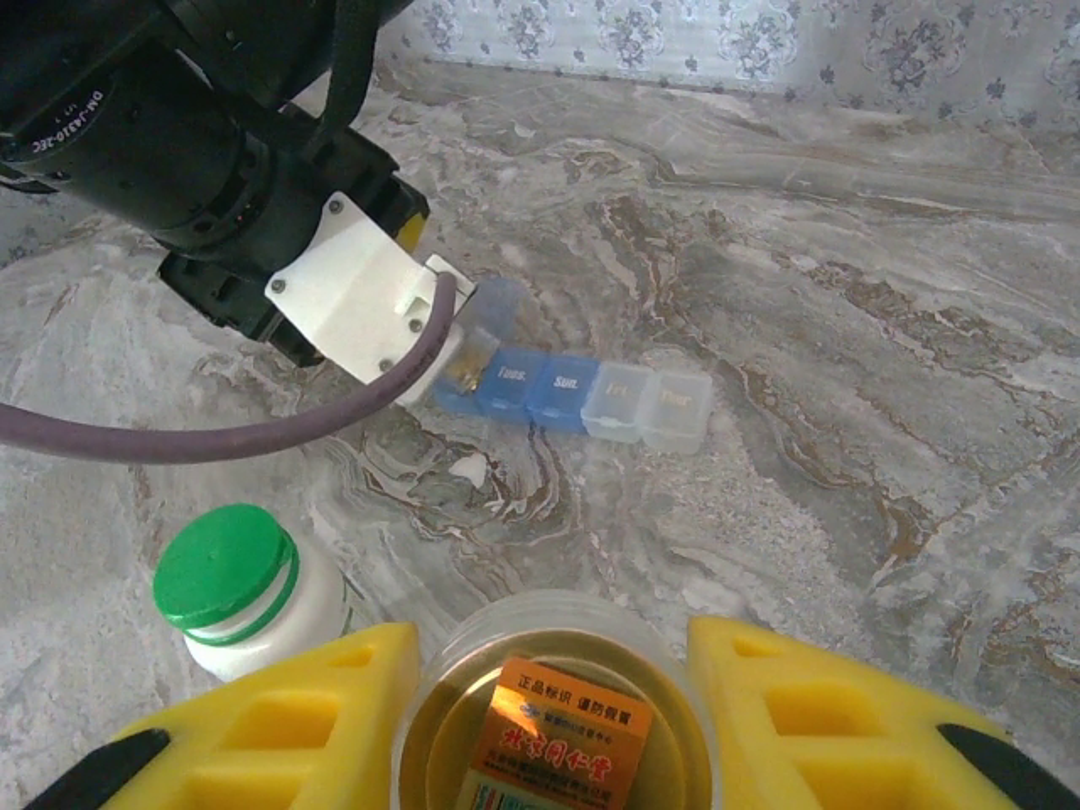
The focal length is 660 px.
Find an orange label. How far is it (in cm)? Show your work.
Position in the image: (549, 734)
Edge pixels: (483, 730), (634, 777)
Span in the image = √((634 − 483)² + (777 − 730)²) = 158 px
Actual span ≈ 1.8 cm
Depth = focal length × actual span ÷ span in the image = 660 × 1.8 ÷ 158 = 7.5 cm
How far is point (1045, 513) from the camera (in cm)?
26.8
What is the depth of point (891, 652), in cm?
24.4
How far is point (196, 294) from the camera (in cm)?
28.1
